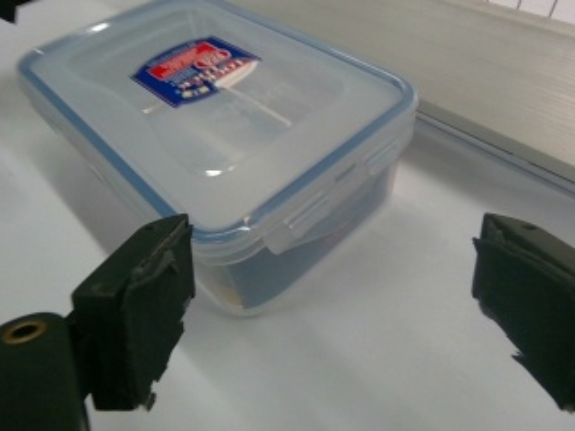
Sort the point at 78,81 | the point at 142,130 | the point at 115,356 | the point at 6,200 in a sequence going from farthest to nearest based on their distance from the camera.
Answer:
the point at 6,200, the point at 78,81, the point at 142,130, the point at 115,356

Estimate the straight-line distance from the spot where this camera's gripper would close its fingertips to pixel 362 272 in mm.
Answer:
86

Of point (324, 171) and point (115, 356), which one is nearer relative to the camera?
point (115, 356)

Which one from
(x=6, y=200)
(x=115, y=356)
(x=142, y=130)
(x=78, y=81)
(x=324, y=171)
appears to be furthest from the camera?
(x=6, y=200)

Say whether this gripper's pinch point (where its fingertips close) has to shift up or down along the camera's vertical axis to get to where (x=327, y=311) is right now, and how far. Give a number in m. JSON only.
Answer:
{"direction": "down", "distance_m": 0.038}

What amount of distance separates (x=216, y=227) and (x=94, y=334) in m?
0.068

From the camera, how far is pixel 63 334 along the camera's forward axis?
6.2cm

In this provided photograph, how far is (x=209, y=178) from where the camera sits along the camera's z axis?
0.145 metres

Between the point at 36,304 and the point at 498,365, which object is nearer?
the point at 498,365

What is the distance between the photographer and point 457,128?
0.784 ft

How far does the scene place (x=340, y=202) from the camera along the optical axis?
0.152m

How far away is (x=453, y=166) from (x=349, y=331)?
121 millimetres

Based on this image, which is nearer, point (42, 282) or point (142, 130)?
point (142, 130)

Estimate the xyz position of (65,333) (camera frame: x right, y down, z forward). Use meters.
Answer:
(-0.035, 0.019, 0.063)

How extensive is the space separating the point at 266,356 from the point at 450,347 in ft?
0.259

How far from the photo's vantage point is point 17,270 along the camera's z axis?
215 mm

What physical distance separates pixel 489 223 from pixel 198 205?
93mm

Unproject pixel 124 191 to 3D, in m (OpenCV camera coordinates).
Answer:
(-0.063, -0.009, 0.154)

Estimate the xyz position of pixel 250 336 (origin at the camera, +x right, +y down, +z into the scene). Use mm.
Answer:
(-16, 55, 178)

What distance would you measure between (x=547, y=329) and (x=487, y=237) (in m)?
0.025

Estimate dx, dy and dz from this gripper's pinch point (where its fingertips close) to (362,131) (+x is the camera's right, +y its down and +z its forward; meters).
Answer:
(0.017, -0.039, 0.041)

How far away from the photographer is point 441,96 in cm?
24.7

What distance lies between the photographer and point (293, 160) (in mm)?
146

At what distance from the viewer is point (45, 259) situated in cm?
21.8

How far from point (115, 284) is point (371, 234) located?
6.13 inches

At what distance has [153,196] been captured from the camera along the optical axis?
0.472 feet

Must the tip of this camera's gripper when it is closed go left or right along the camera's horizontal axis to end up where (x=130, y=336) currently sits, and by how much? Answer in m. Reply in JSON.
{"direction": "left", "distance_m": 0.039}
